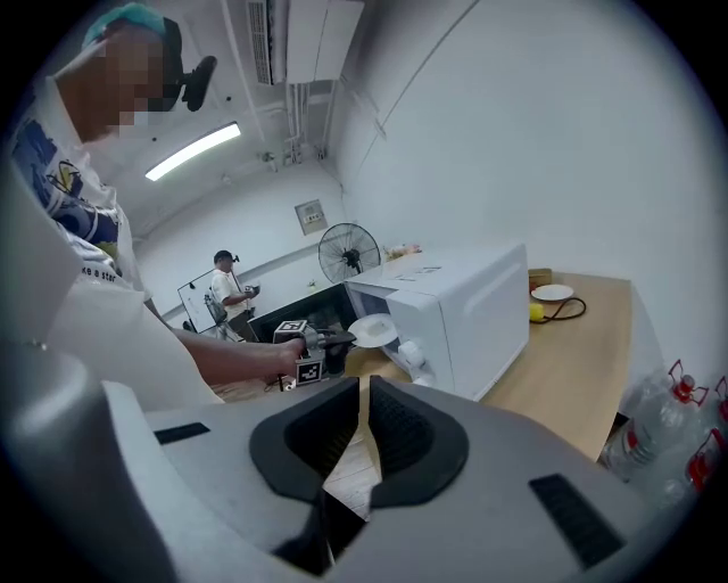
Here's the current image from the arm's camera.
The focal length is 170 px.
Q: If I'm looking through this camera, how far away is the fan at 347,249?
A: Maybe 1.897 m.
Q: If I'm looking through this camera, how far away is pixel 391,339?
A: Maybe 0.421 m.
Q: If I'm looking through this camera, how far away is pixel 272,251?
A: Maybe 2.634 m.
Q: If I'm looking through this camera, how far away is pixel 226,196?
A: Maybe 2.274 m.
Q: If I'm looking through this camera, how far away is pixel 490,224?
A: Maybe 0.829 m.
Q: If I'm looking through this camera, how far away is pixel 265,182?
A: Maybe 2.464 m.
